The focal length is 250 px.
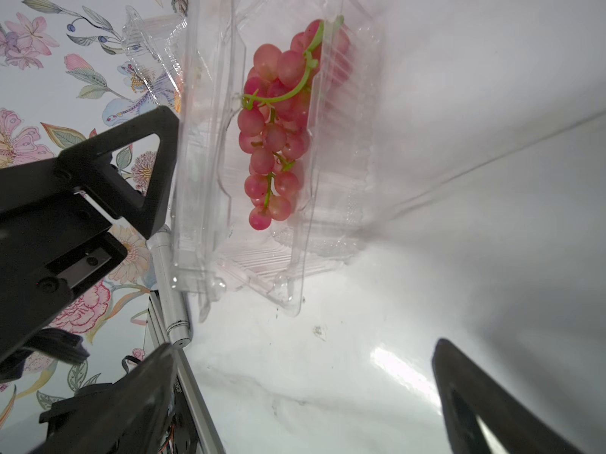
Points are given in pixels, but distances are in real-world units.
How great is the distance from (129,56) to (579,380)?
767 millimetres

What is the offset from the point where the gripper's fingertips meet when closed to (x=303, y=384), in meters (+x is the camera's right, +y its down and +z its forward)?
(0.001, 0.057, 0.089)

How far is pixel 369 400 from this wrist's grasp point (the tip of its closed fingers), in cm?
7.3

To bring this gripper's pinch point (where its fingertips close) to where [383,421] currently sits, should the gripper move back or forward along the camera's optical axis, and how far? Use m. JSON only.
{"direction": "forward", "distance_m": 0.040}

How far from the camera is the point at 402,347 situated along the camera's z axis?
131 mm

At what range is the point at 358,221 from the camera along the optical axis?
6.15 inches

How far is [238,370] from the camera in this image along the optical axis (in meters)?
0.263

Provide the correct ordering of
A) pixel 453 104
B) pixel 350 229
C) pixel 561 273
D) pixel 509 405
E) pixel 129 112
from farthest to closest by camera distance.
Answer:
pixel 129 112 > pixel 350 229 > pixel 453 104 > pixel 561 273 > pixel 509 405

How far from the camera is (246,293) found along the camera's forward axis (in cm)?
26.1

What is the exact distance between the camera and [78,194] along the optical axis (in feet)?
0.503

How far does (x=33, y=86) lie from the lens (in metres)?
0.466

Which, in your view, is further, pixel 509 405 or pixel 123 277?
pixel 123 277

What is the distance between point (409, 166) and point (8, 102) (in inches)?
27.48

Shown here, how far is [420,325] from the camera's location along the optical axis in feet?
0.410

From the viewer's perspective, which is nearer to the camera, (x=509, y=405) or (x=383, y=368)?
(x=509, y=405)

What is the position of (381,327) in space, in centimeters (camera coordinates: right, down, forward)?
(4.3, 5.1, 14.1)

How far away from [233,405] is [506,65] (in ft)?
1.065

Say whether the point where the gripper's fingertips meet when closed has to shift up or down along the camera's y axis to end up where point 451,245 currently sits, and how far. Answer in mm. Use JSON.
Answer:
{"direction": "up", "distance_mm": 40}

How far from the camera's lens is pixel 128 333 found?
645 millimetres

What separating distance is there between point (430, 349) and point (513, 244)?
5.6cm

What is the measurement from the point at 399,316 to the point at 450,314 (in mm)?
25

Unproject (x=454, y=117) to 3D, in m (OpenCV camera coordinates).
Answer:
(0.069, -0.047, 0.116)

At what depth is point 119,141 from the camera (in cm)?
14.1

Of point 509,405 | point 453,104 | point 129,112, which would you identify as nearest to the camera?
point 509,405

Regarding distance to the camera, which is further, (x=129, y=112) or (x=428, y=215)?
(x=129, y=112)

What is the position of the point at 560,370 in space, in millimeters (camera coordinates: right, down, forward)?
(87, 45, 88)

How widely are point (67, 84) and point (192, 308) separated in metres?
0.495
